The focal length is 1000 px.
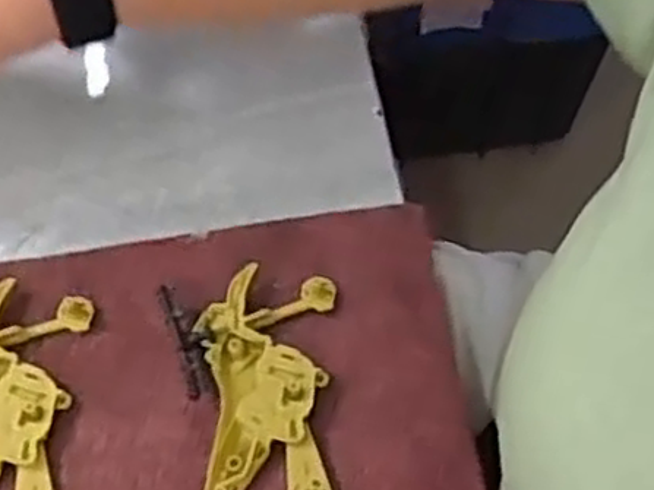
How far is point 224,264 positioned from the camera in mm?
418

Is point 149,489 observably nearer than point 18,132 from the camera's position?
Yes

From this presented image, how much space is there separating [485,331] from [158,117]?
0.707ft

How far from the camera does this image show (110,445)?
388 millimetres

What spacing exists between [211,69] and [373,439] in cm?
19.5

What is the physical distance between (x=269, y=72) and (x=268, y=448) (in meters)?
0.184

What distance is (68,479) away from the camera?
1.253ft

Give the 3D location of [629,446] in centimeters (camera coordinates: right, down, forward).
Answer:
(8.7, 5.8, 28.2)

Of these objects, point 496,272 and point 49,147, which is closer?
point 49,147

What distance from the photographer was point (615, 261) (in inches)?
11.99

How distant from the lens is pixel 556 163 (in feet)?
4.762

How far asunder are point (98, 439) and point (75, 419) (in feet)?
0.041

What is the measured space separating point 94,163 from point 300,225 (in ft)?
0.334

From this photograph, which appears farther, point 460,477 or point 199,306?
point 199,306

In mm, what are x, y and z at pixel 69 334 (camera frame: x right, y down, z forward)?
(-103, 36, 407)

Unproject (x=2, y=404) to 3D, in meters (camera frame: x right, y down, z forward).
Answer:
(-0.124, 0.061, 0.387)

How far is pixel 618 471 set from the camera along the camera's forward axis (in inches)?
11.25

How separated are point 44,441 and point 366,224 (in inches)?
6.13

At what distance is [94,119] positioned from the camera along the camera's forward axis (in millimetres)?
467

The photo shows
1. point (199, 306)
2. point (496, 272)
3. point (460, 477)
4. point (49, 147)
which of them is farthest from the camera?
point (496, 272)

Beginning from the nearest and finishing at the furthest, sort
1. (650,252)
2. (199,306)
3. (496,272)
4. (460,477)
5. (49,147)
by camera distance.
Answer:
(650,252) → (460,477) → (199,306) → (49,147) → (496,272)

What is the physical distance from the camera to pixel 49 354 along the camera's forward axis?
0.404 m

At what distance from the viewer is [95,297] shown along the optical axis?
416 millimetres
